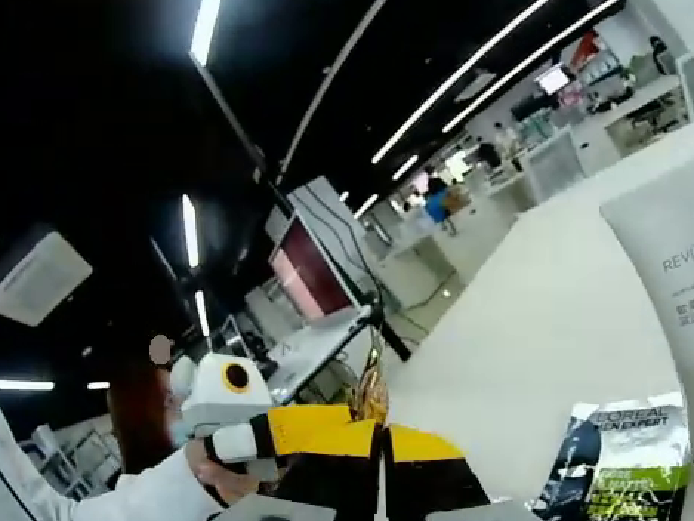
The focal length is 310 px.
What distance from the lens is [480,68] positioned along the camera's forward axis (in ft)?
13.472

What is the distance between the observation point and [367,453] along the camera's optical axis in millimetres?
78

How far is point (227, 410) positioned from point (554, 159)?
1.847m

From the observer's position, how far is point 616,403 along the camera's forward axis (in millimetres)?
162

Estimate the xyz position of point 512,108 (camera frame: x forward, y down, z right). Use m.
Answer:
(4.207, -2.572, 2.642)

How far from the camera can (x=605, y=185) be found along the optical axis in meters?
0.570

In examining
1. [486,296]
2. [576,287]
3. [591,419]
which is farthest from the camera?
[486,296]

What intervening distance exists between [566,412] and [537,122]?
5119mm

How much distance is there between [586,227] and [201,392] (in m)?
0.676

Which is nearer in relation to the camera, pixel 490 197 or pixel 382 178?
pixel 490 197

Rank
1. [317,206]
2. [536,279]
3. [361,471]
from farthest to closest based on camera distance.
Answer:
[317,206] → [536,279] → [361,471]

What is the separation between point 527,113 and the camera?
4.049 m

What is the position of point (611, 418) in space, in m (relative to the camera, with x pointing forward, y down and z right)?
(0.154, 0.121, 0.202)

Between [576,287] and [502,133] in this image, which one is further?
[502,133]

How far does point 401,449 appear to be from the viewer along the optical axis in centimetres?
8.5

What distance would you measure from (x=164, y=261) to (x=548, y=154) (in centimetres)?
203.0

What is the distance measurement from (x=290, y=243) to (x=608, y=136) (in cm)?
218.7

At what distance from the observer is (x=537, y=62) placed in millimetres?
3648

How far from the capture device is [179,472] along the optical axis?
0.194 metres

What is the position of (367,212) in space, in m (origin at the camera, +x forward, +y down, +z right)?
(5.292, -0.820, 0.346)

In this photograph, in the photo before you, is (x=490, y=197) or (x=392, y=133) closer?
(x=490, y=197)

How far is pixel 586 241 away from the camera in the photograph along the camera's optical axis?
44.4 cm

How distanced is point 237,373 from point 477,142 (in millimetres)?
5528
